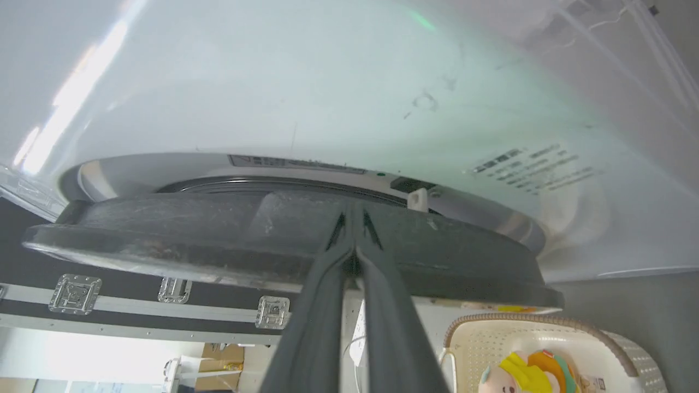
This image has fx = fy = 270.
Prompt: Let me know the depth of point 545,370. Reply in plain English.
Response: In camera coordinates, point 545,370 has a depth of 414 mm.

Prompt: Camera distance of point 637,368? Reply in plain English.
Response: In camera coordinates, point 637,368 has a depth of 264 mm.

Prompt: Distance of point 466,373 from the lens? Reply in plain English.
Response: Point 466,373 is at a depth of 489 mm.

Prompt: Depth reading at point 581,361? Reply in plain English.
Response: The camera sees point 581,361 at a depth of 422 mm.

